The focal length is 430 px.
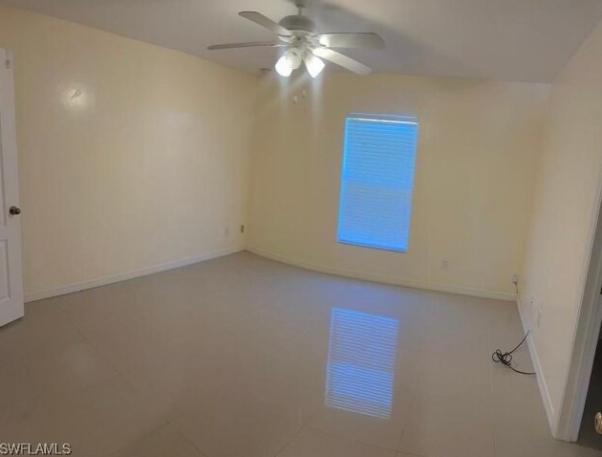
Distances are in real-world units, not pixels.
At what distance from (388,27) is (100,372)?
9.71ft

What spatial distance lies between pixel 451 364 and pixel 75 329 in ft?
9.22

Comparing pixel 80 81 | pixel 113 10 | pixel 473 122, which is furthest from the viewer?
pixel 473 122

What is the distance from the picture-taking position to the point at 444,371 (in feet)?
9.99

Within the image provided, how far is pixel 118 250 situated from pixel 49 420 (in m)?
2.40

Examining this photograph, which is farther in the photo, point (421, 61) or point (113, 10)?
point (421, 61)

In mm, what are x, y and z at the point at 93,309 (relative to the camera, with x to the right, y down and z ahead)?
(-1772, 689, 3696)

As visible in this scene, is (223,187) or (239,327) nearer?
(239,327)

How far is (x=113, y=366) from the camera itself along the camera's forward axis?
2796 mm

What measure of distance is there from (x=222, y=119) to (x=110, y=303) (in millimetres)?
2634

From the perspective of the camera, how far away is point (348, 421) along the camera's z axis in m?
2.41

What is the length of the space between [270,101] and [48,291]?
11.2ft

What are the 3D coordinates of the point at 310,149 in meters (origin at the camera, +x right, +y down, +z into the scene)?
(0.11, -0.97, 5.34)

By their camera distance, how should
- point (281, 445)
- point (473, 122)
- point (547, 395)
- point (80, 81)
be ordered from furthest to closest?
point (473, 122)
point (80, 81)
point (547, 395)
point (281, 445)

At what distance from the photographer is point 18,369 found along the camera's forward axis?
2662 millimetres

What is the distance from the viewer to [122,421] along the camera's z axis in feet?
7.46

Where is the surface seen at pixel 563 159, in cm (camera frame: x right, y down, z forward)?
(191, -50, 315)

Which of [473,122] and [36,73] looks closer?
[36,73]

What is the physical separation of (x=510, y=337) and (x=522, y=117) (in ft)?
7.44

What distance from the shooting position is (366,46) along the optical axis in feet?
9.00

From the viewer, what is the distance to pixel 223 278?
485 centimetres

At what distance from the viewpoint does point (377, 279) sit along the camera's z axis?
5161 millimetres

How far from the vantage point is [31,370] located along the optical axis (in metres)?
2.67
